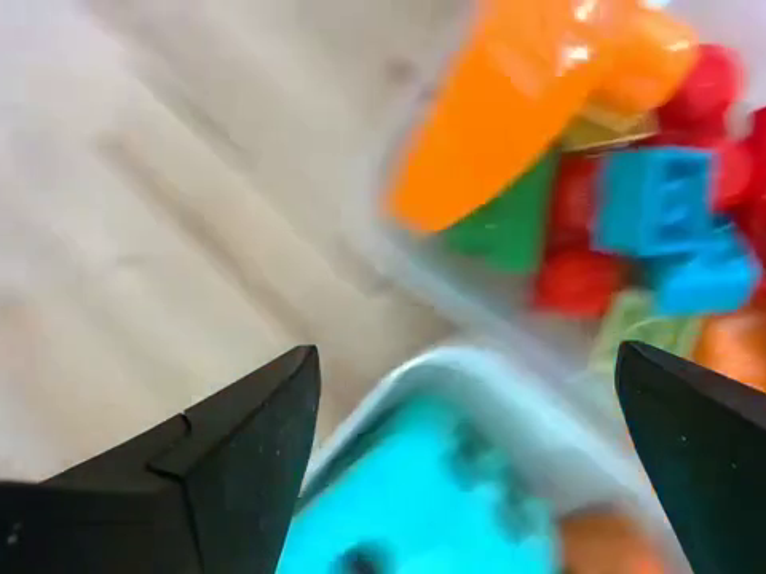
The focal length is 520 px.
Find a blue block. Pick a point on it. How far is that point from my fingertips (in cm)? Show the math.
Where the fingertips would meet: at (482, 375), depth ~ 10.9 cm
Blue block: at (651, 224), depth ~ 15.9 cm
Ahead = object depth - fingertip depth = 15.9 - 10.9 = 5.0 cm
Right of the fingertips ~ 5.7 cm
Down from the fingertips ~ -3.8 cm
Straight-line distance = sqrt(ahead**2 + right**2 + down**2) = sqrt(5.0**2 + 5.7**2 + (-3.8)**2) = 8.5 cm
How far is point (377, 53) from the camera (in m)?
0.226
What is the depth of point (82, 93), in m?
0.244
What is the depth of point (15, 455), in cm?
27.5
